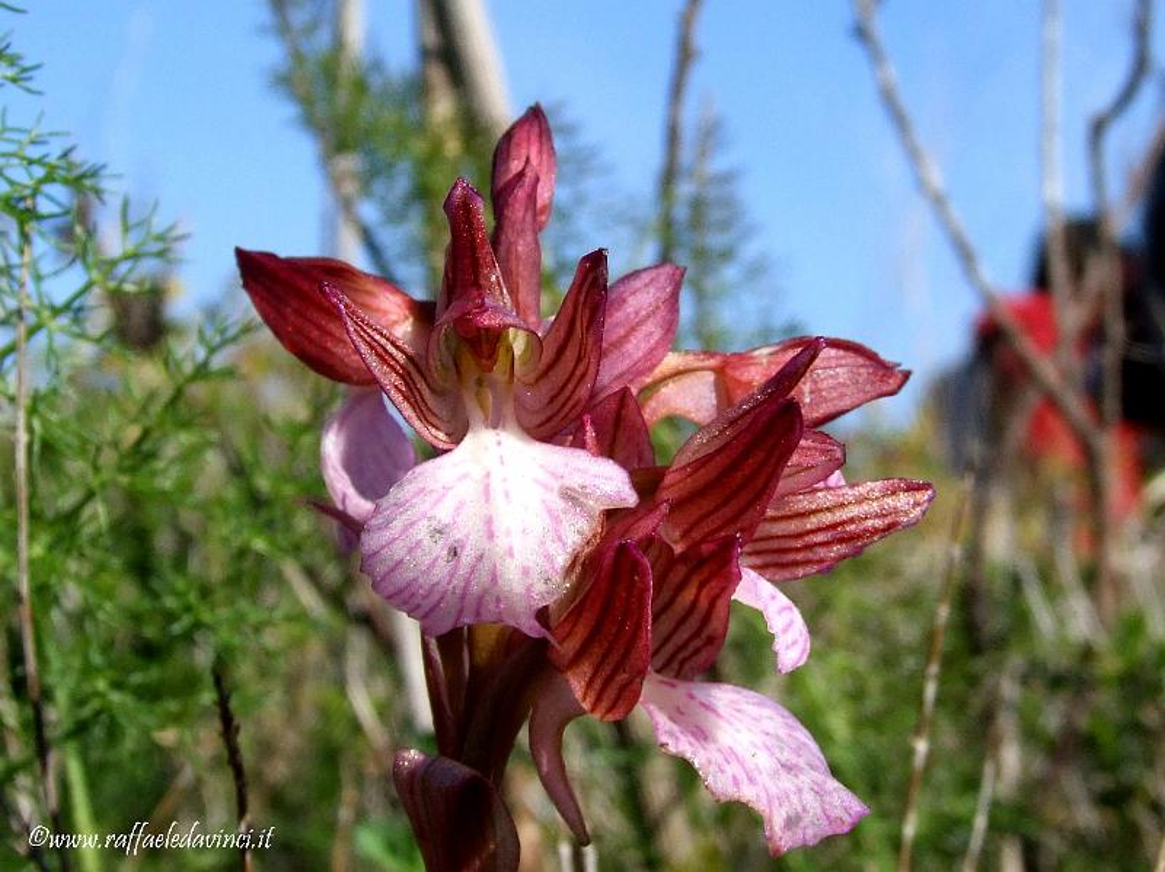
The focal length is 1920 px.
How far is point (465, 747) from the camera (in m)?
0.123
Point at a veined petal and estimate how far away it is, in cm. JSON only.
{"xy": [488, 530], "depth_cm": 11.5}
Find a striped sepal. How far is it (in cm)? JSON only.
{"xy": [832, 526], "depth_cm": 12.8}
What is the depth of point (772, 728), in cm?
12.4
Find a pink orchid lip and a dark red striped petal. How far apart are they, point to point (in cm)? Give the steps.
Pink orchid lip: pixel (752, 757), depth ≈ 12.2 cm
Dark red striped petal: pixel (755, 367), depth ≈ 13.3 cm
Offset in the image plane ≈ 2.5 cm
Depth offset = 13.3 − 12.2 = 1.1 cm
Distance = √(offset in the image plane² + depth offset²) = √(2.5² + 1.1²) = 2.7 cm
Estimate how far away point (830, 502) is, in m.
0.128
